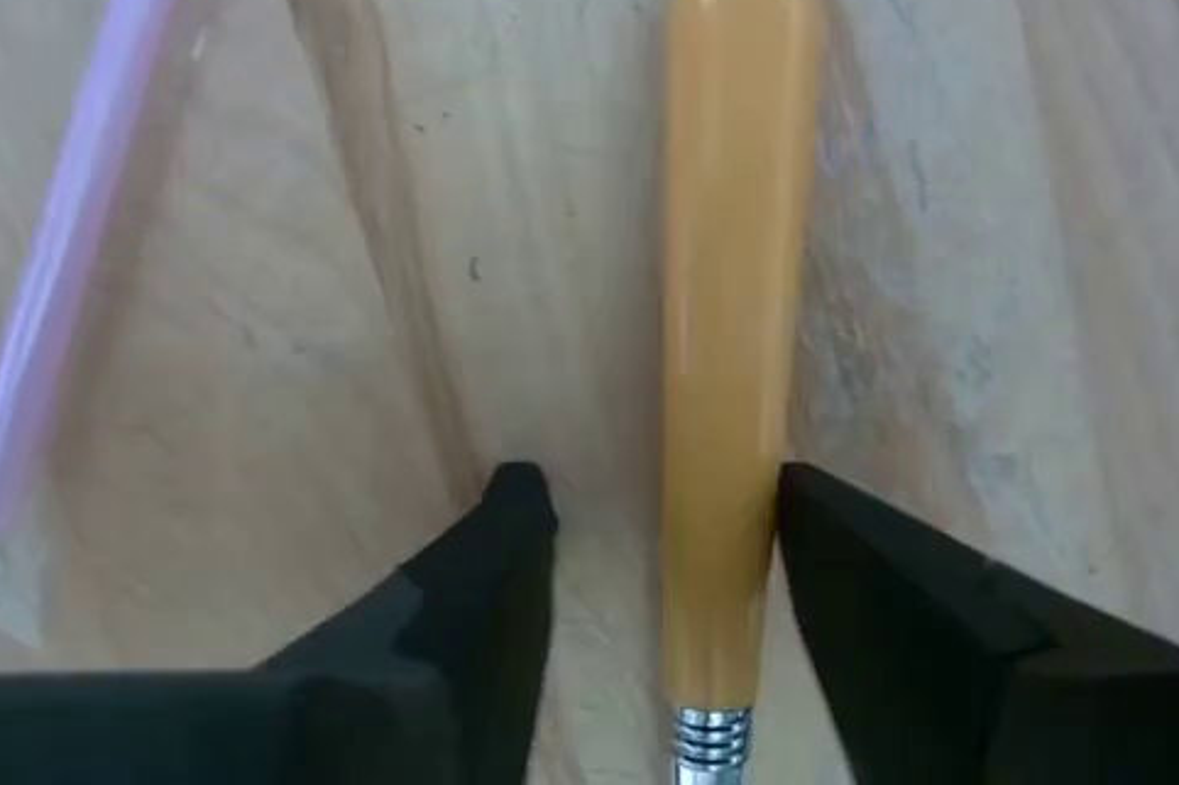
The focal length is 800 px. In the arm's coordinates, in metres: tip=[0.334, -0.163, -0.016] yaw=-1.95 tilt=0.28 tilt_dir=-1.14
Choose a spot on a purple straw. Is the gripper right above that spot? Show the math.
Purple straw: pixel (108, 101)
Where the gripper would land: (660, 490)
Offset right in the picture ≈ -0.064 m
Offset up in the picture ≈ 0.049 m
Picture right, in the arm's axes = (cos(yaw), sin(yaw)) = (cos(-1.95), sin(-1.95)) = (-0.370, -0.929)
Picture up, in the arm's axes = (-sin(yaw), cos(yaw)) = (0.929, -0.370)
Move = offset right × picture right + offset up × picture up = -0.064 × (-0.370, -0.929) + 0.049 × (0.929, -0.370) = (0.069, 0.041) m
New position = tip + move = (0.334, -0.163) + (0.069, 0.041) = (0.403, -0.122) m
Distance to move = √(0.069² + 0.041²) = 0.080 m
Lined up (within 0.02 m)? 0.080 ≥ 0.02, so no
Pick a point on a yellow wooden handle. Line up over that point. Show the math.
Yellow wooden handle: pixel (744, 35)
Where the gripper would land: (660, 490)
Offset right in the picture ≈ 0.002 m
Offset up in the picture ≈ 0.055 m
Picture right, in the arm's axes = (cos(yaw), sin(yaw)) = (cos(-1.95), sin(-1.95)) = (-0.370, -0.929)
Picture up, in the arm's axes = (-sin(yaw), cos(yaw)) = (0.929, -0.370)
Move = offset right × picture right + offset up × picture up = 0.002 × (-0.370, -0.929) + 0.055 × (0.929, -0.370) = (0.050, -0.022) m
New position = tip + move = (0.334, -0.163) + (0.050, -0.022) = (0.384, -0.185) m
Distance to move = √(0.050² + (-0.022)²) = 0.055 m
Already lined up (within 0.02 m)? 0.055 ≥ 0.02, so no
